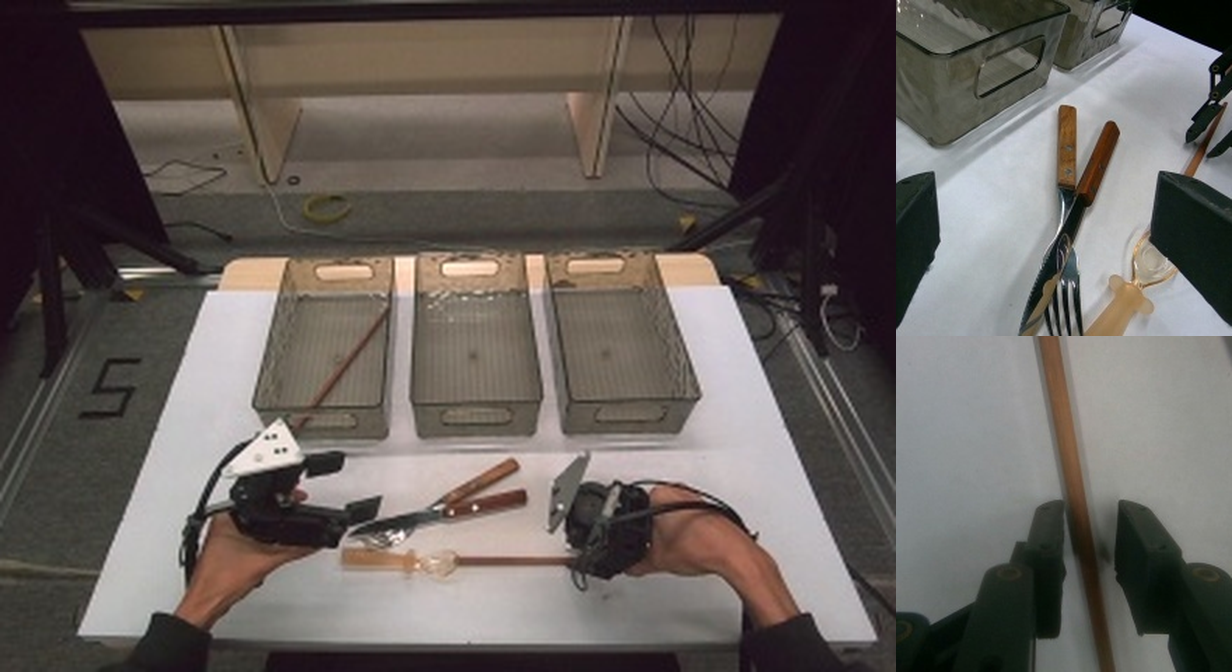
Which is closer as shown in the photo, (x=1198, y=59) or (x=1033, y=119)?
(x=1033, y=119)

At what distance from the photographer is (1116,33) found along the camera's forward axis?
0.41 m

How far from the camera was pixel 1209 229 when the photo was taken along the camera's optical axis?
0.08m

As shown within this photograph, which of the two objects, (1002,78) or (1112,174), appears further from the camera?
(1002,78)

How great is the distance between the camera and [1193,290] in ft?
0.66

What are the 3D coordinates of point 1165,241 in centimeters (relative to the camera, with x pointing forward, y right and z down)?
(9.7, 3.0, 2.2)

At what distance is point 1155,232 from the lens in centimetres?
10.2

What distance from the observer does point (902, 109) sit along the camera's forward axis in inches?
8.33

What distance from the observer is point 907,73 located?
0.600 ft

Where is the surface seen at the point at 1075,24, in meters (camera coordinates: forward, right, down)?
(0.308, 0.011, -0.145)

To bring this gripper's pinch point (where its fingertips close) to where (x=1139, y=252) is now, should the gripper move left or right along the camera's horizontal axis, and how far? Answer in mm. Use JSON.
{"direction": "right", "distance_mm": 54}

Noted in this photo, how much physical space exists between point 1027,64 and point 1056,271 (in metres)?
0.22

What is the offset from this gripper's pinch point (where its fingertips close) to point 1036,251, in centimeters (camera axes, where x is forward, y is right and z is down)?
(7.3, -1.1, 4.5)

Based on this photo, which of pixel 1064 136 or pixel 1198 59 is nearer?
pixel 1064 136

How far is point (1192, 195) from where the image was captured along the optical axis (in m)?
0.09

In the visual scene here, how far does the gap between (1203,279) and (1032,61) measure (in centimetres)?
26.2

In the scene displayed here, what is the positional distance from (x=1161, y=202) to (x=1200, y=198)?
15 millimetres

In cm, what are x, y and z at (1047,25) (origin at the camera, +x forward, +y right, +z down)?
(24.4, -1.3, -11.5)

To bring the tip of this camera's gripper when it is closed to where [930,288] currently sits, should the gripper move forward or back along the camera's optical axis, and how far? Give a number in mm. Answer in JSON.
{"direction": "forward", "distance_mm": 38}

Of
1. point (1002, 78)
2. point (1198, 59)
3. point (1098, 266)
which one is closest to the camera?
point (1098, 266)

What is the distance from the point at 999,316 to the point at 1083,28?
10.83 inches

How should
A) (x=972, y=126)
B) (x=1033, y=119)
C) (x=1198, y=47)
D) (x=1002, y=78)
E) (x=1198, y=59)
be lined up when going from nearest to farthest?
(x=972, y=126) < (x=1033, y=119) < (x=1002, y=78) < (x=1198, y=59) < (x=1198, y=47)

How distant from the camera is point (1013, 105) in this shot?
276 mm

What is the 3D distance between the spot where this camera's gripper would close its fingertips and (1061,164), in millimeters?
113

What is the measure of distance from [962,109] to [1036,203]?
85 millimetres

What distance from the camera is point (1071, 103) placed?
306 millimetres
